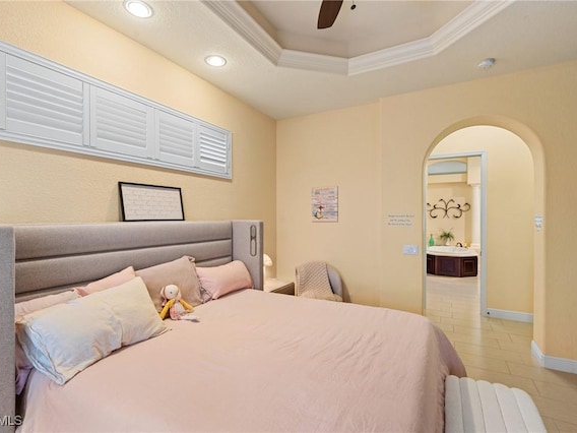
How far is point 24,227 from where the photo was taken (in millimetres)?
1460

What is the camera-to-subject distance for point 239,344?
5.12 feet

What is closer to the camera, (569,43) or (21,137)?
(21,137)

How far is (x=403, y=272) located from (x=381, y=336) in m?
1.73

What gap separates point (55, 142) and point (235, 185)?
181 cm

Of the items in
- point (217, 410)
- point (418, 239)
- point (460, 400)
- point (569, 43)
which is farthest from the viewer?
point (418, 239)

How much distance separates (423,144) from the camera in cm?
315

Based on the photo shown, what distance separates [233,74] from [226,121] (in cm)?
54

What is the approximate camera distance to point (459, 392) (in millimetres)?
1456

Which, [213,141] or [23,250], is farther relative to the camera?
[213,141]

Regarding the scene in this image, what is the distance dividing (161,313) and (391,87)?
10.4 feet

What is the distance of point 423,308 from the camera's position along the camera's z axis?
10.6 feet

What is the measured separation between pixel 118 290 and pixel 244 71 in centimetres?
223

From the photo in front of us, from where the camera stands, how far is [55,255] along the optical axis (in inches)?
63.2

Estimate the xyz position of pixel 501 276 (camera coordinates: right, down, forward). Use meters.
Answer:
(2.97, 0.85, 4.02)

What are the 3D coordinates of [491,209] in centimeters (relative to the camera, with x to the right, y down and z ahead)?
(290, -9, 412)

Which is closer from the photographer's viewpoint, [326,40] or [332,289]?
[326,40]

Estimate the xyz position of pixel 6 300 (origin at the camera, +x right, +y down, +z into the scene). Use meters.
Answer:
(-1.26, 0.38, 1.19)

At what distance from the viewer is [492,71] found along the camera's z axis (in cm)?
275

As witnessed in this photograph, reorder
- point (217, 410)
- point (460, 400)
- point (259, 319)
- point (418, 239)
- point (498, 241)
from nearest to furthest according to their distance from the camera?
point (217, 410)
point (460, 400)
point (259, 319)
point (418, 239)
point (498, 241)

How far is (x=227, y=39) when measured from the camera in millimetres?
2184

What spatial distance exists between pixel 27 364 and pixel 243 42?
2493 millimetres

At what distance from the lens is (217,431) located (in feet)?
3.02
